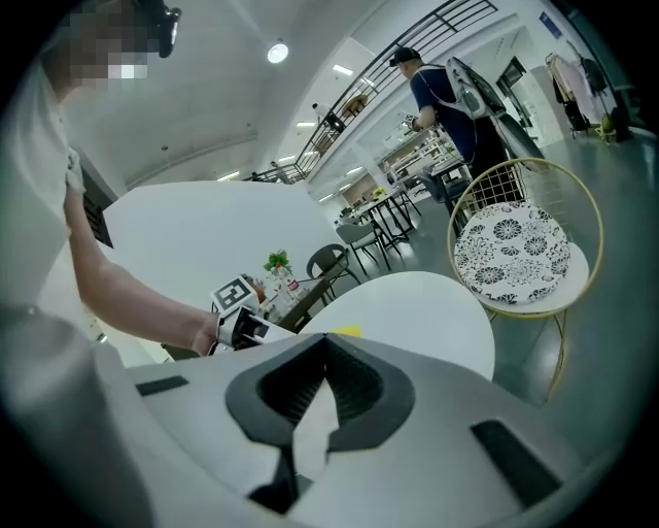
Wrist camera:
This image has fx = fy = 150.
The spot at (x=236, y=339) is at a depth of 19.1 centimeters.
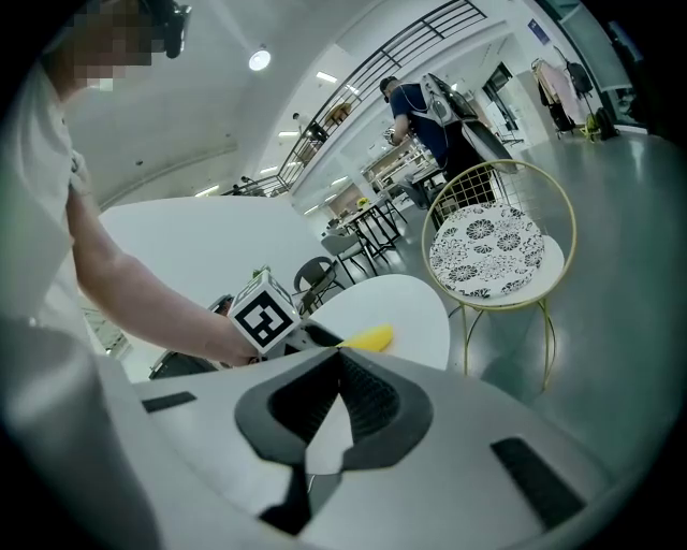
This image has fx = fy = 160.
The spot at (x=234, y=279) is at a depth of 229.5 centimeters.
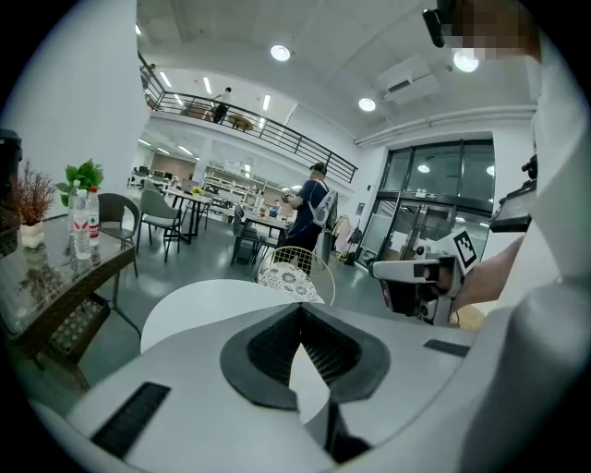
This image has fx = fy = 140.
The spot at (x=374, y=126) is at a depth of 395.4 centimeters.
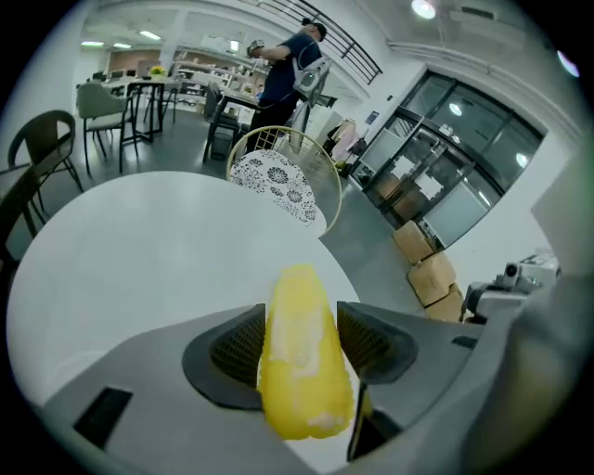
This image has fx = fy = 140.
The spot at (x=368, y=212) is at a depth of 292.2 centimeters.
